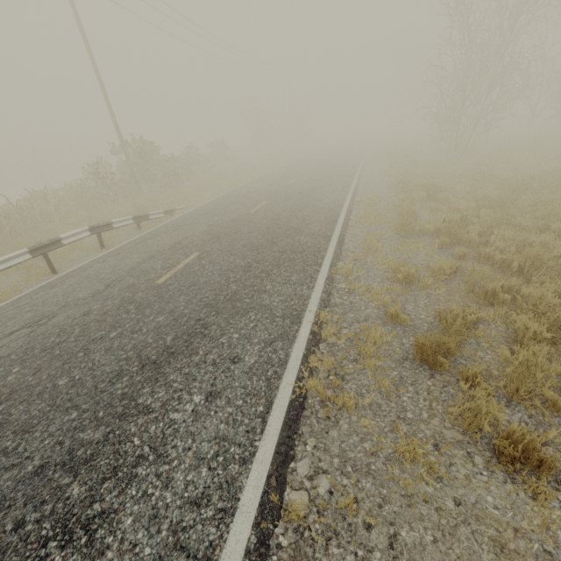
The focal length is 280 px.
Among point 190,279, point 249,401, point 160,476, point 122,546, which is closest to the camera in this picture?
point 122,546

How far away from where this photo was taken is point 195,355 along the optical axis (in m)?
4.21

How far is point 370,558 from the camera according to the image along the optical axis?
2.24m

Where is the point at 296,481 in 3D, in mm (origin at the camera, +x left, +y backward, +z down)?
(-159, -2756, 1976)

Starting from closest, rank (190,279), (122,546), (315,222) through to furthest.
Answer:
(122,546) → (190,279) → (315,222)

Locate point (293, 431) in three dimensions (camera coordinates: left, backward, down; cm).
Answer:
(-14, -317, 171)

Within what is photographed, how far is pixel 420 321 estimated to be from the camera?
15.5 ft

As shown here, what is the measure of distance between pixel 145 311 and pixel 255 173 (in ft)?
68.0

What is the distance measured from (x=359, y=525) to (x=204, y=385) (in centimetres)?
224

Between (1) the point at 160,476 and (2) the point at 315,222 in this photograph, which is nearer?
(1) the point at 160,476

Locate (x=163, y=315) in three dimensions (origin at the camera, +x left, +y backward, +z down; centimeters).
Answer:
(218, -523, 65)

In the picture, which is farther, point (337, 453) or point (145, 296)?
point (145, 296)

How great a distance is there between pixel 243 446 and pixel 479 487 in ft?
7.42

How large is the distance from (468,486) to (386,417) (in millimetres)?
903

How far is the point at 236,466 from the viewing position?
2.80 m

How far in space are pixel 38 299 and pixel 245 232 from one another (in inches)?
218

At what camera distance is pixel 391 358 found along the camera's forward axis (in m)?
4.06

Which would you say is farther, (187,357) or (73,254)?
(73,254)

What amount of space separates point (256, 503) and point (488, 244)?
25.9 ft

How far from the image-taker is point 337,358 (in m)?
4.16

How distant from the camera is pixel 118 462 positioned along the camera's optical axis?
290 centimetres

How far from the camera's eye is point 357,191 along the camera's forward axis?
1362cm
